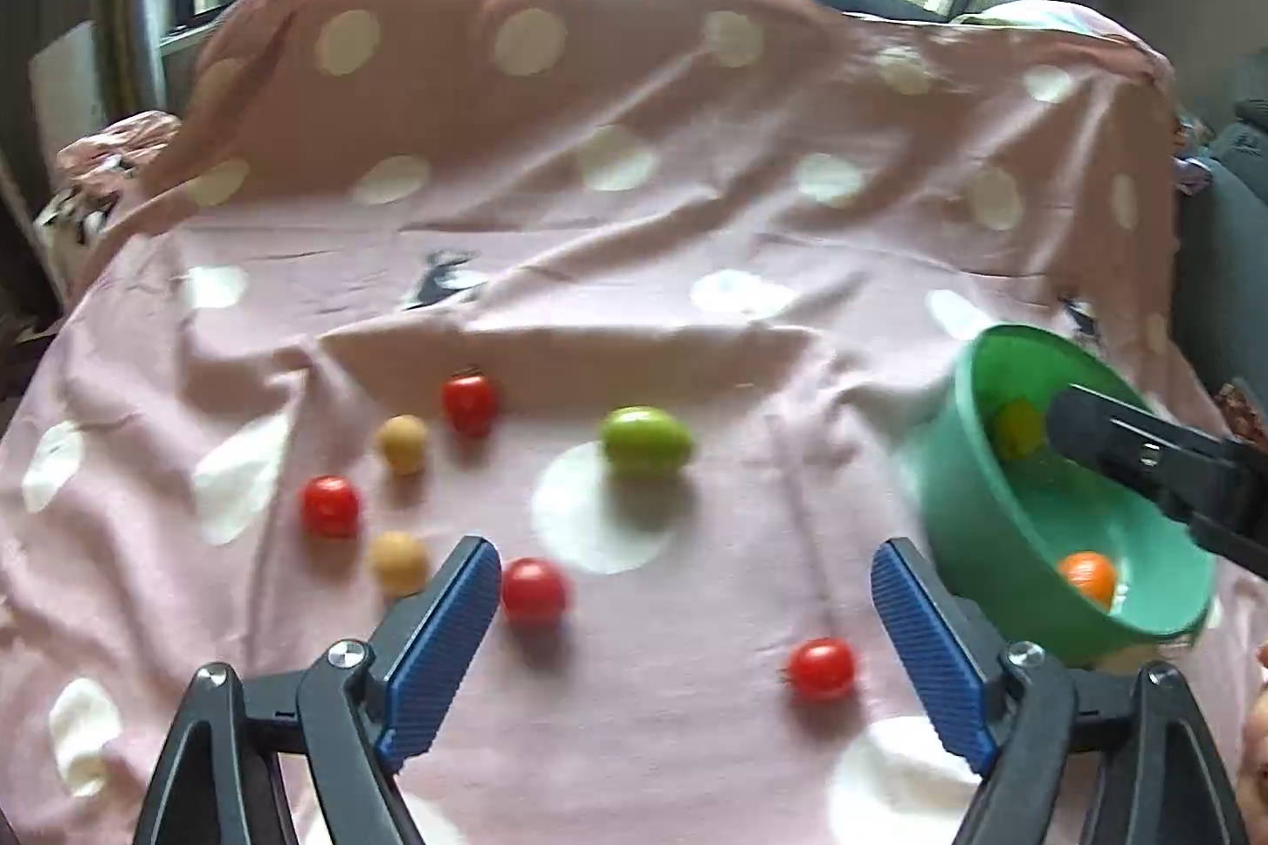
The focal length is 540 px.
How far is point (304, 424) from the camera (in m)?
0.201
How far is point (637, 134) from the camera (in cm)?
41.6
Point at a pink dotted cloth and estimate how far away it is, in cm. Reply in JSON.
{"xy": [741, 207], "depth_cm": 42.1}
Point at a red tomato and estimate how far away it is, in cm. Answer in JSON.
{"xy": [329, 502], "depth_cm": 18.5}
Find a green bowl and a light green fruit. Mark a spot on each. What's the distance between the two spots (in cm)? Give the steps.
Green bowl: at (998, 522), depth ≈ 18.7 cm
Light green fruit: at (644, 443), depth ≈ 23.7 cm
Difference across the image ≈ 14.7 cm
Depth difference = 23.7 − 18.7 = 5.0 cm
Straight-line distance = √(difference across the image² + depth difference²) = √(14.7² + 5.0²) = 15.5 cm
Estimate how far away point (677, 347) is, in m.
0.280
